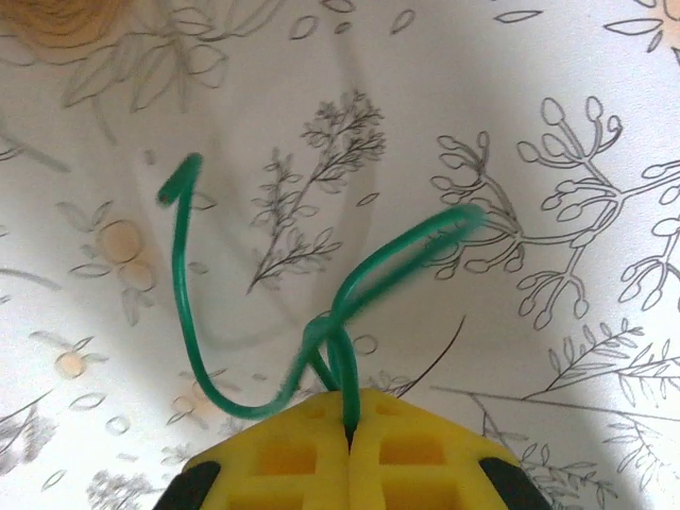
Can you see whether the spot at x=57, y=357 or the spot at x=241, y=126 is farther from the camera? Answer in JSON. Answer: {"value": "spot at x=57, y=357"}
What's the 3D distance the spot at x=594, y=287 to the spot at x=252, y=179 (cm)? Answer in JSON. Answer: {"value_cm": 8.6}
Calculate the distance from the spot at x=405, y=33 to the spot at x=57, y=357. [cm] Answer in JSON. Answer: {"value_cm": 12.7}
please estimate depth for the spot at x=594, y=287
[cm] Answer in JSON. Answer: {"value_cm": 9.9}
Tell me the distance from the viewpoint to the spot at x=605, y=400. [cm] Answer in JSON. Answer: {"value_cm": 10.6}
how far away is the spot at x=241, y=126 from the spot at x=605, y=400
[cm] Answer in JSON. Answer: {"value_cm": 11.4}
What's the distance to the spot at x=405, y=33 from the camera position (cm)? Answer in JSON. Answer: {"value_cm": 8.9}
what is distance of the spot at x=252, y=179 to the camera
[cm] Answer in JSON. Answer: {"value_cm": 10.0}
